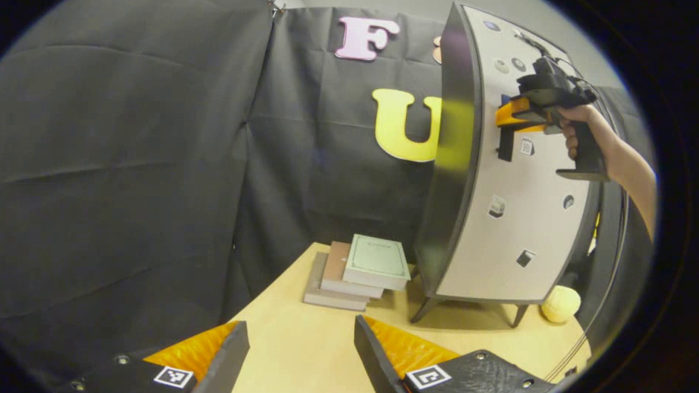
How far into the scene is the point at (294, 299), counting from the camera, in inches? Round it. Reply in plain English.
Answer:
Depth: 22 inches.
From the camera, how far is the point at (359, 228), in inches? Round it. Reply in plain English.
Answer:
I'd say 38 inches.
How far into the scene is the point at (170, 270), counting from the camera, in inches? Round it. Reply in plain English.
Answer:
It's 24 inches away.
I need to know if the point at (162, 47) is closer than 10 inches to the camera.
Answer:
no
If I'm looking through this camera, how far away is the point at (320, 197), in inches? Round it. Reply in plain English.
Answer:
Estimated at 38 inches.
